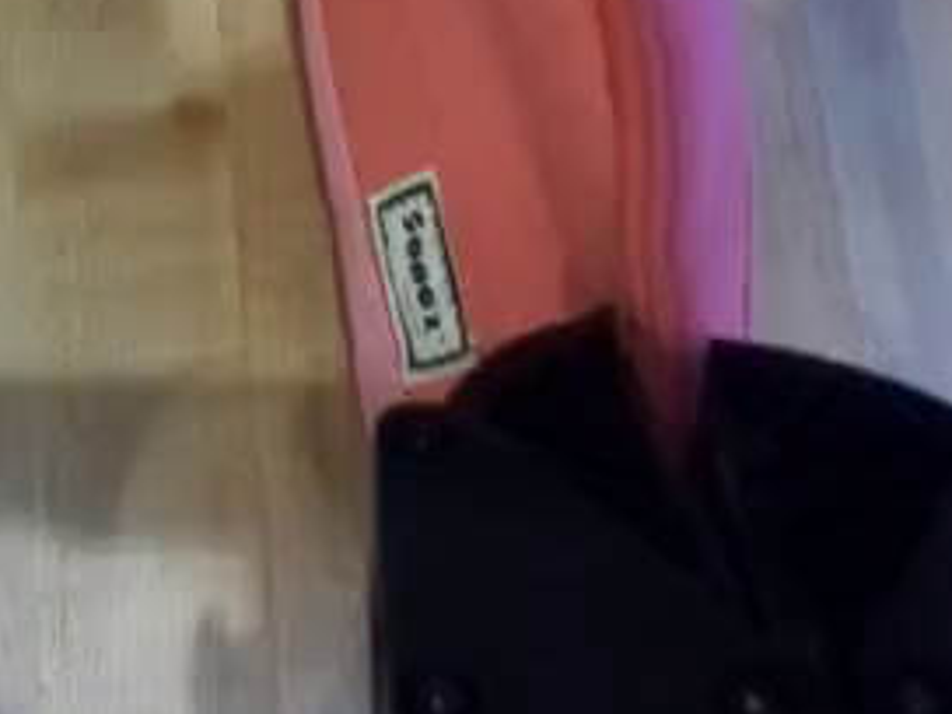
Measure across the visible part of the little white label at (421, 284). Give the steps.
True size ≈ 3.5 cm
Endpoints: (399, 182), (441, 373)
Size in the image = sqrt((441 - 399)^2 + (373 - 182)^2) = 196 px
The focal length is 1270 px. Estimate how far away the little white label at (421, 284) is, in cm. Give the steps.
Depth = focal length * true size / size in the image = 1270 * 3.5 / 196 = 22.7 cm
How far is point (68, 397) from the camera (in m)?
0.265
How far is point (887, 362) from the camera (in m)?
0.284
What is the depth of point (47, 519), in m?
0.260
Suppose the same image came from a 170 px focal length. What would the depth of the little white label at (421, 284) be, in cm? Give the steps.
Depth = focal length * true size / size in the image = 170 * 3.5 / 196 = 3.0 cm
